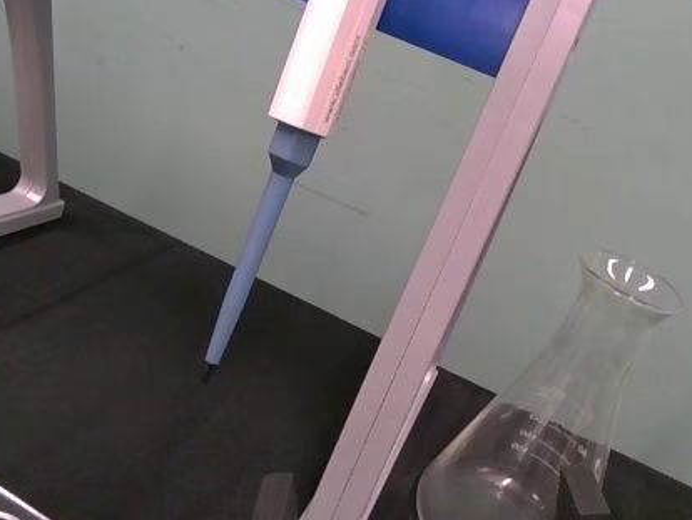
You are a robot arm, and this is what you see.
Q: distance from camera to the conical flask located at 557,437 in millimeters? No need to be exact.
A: 258 mm
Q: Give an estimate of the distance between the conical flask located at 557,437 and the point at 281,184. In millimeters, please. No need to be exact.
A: 147 mm
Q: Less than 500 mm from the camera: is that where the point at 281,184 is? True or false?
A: True
